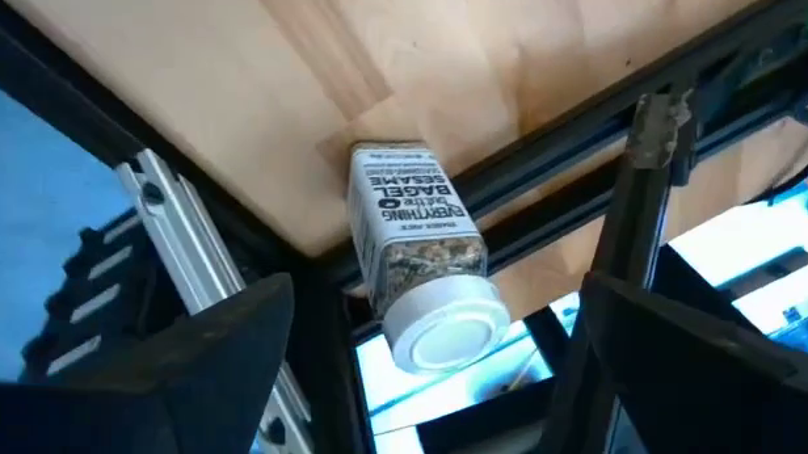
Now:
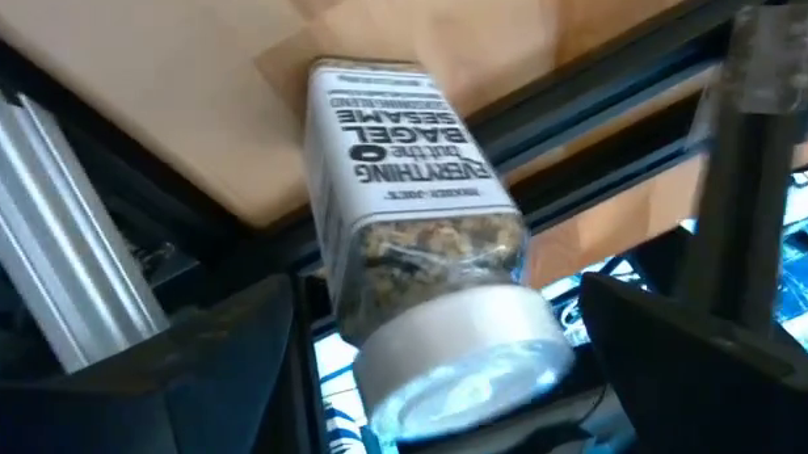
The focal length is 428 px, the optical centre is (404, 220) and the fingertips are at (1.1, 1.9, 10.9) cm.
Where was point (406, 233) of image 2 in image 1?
[412, 248]
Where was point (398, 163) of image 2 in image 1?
[407, 208]
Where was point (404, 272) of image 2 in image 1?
[411, 270]
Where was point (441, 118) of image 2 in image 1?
[436, 179]
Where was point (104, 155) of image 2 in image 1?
[216, 208]
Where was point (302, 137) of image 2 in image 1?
[346, 194]
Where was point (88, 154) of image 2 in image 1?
[210, 209]
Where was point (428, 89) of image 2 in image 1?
[427, 160]
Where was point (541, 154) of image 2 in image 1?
[518, 196]
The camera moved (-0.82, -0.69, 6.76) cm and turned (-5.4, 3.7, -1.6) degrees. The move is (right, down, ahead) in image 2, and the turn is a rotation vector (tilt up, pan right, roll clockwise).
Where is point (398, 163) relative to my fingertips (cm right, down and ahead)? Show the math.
In image 1: (407, 208)
Lens distortion: small
Corrected for the turn = (407, 208) rotated by (5.4, -3.7, 1.6) degrees = (380, 167)
Shift in x = 380 - 398 = -18 px
Pixels from centre = 380 - 404 = -24 px
Depth = (focal length × move right - pixels from centre × move ahead) / shift = (428 × (-0.82) - (-24) × 6.76) / (-18) = (-350.96 - (-162.24)) / (-18) = -188.72 / (-18) = 10.5 cm
Right of the camera = (x - centre x) × depth / focal length = (398 - 404) × 10.5 / 428 = -0.1 cm
Down from the camera = (y - centre y) × depth / focal length = (163 - 220) × 10.5 / 428 = -1.4 cm
Offset = (right, down, depth) - fingertips = (-0.1, -1.4, 10.5) - (1.1, 1.9, 10.9) = (-1.2, -3.3, -0.4) cm
Is that point where the fingertips would close? no
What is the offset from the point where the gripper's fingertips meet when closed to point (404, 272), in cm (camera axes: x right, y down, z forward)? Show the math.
In image 1: (411, 270)
Lens distortion: small
Corrected for the turn = (411, 270) rotated by (5.4, -3.7, 1.6) degrees = (383, 229)
Shift in y = 229 - 272 = -43 px
Pixels from centre = 229 - 220 = 9 px
Depth = (focal length × move down - pixels from centre × move ahead) / shift = (428 × (-0.69) - 9 × 6.76) / (-43) = (-295.32 - 60.84) / (-43) = -356.16 / (-43) = 8.3 cm
Right of the camera = (x - centre x) × depth / focal length = (404 - 404) × 8.3 / 428 = 0.0 cm
Down from the camera = (y - centre y) × depth / focal length = (272 - 220) × 8.3 / 428 = 1.0 cm
Offset = (right, down, depth) - fingertips = (0.0, 1.0, 8.3) - (1.1, 1.9, 10.9) = (-1.1, -0.9, -2.6) cm
Is that point where the fingertips would close? maybe
